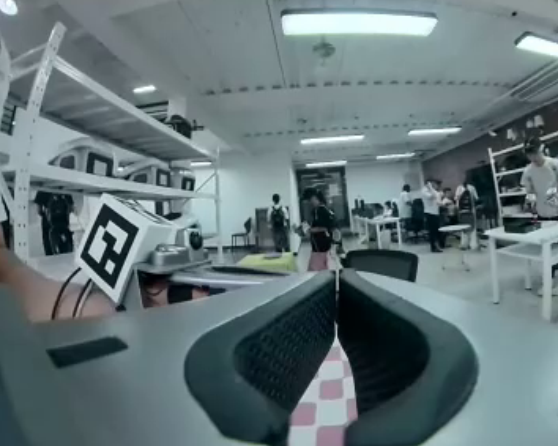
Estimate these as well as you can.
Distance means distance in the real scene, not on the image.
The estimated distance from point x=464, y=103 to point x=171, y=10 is 177.3 inches.
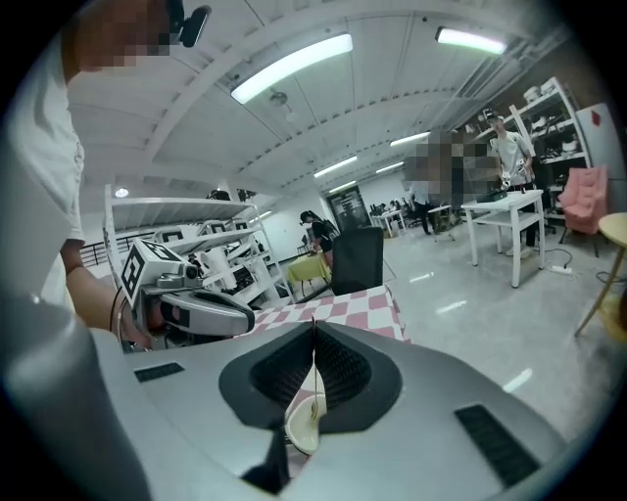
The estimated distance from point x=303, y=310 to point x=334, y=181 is 183.3 inches.
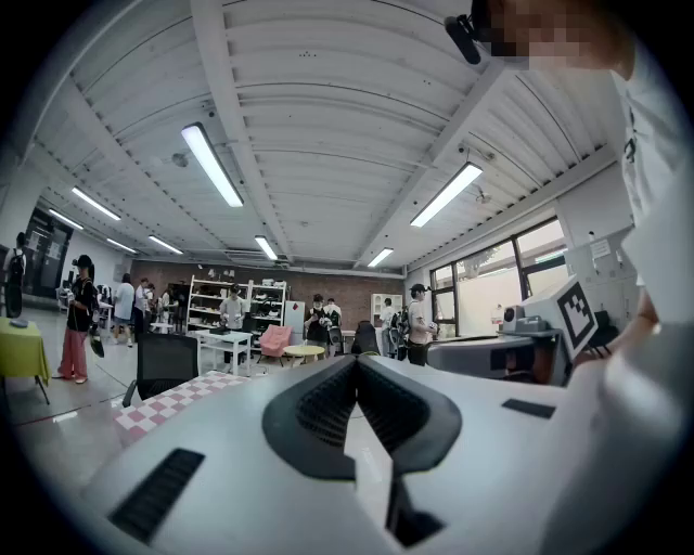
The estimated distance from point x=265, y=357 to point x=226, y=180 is 151.4 inches.
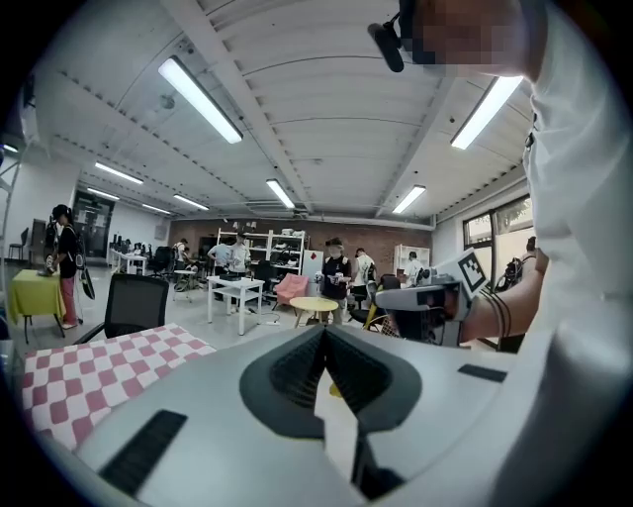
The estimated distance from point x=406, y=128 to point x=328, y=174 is 63.3 inches.
